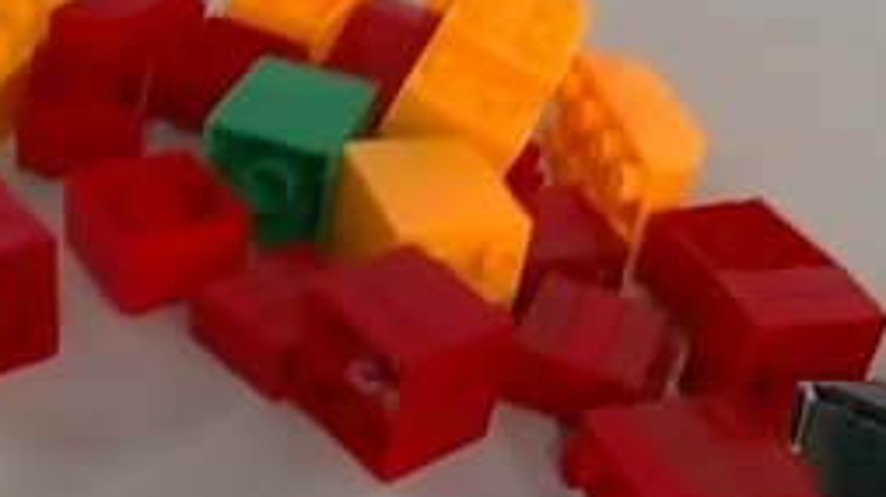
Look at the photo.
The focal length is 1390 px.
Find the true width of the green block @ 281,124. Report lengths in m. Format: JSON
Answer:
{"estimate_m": 0.029}
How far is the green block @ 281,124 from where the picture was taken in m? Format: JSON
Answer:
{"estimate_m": 0.314}
